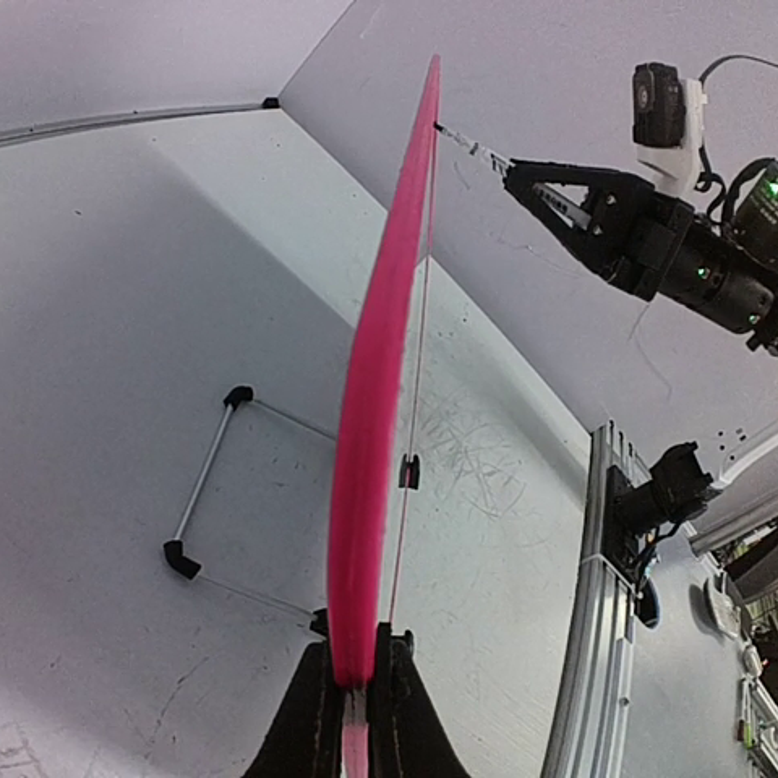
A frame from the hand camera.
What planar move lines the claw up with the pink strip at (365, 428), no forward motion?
Roughly 0 millimeters right and 52 millimeters up.
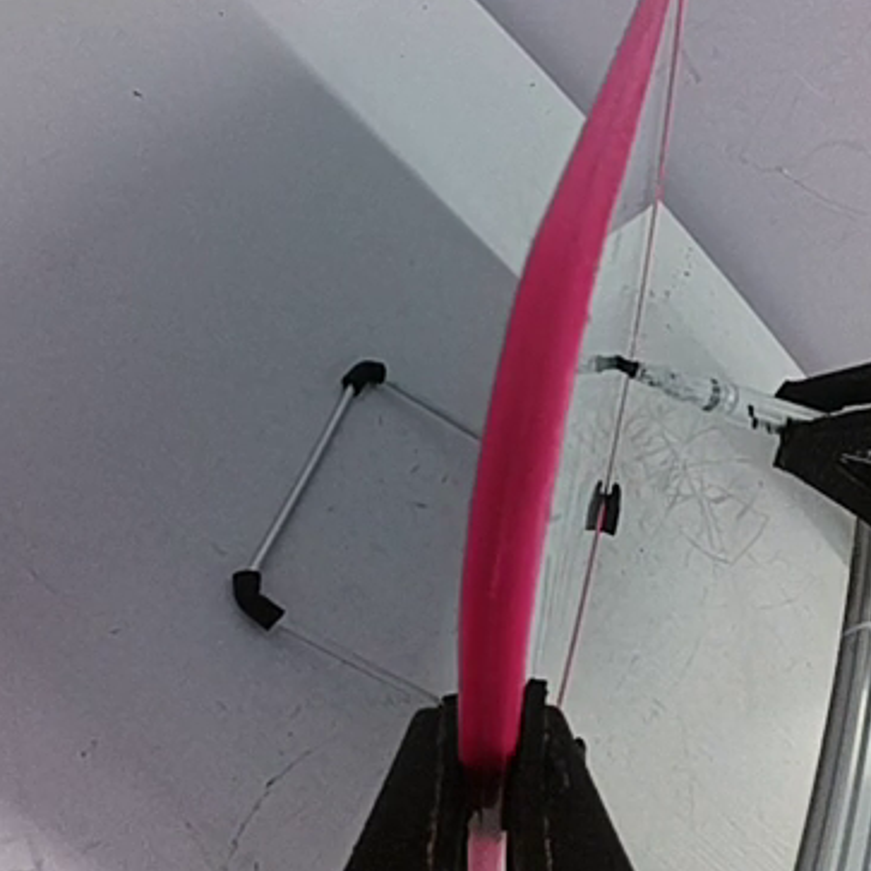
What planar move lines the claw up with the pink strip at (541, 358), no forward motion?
Roughly 3 millimeters right and 55 millimeters up.
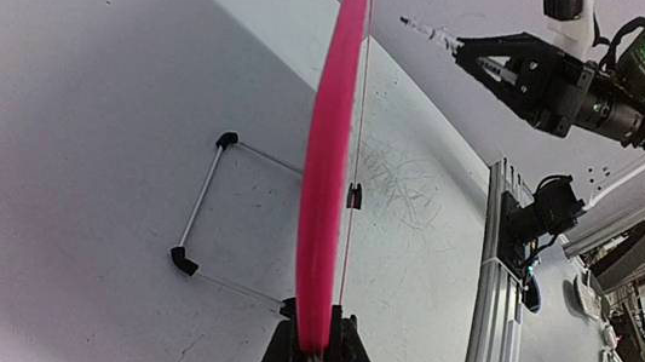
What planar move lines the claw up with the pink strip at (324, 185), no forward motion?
Roughly 1 millimeter right and 48 millimeters up.
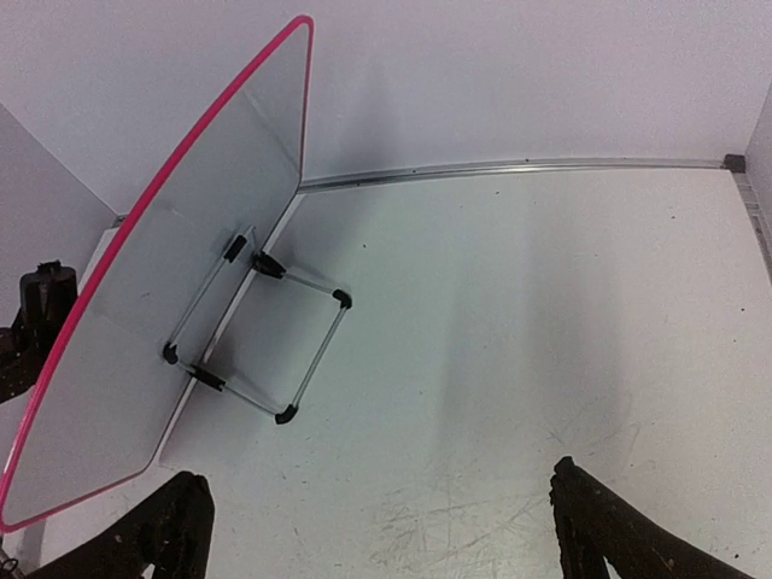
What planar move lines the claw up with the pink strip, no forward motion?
Roughly 117 millimeters left and 67 millimeters up.
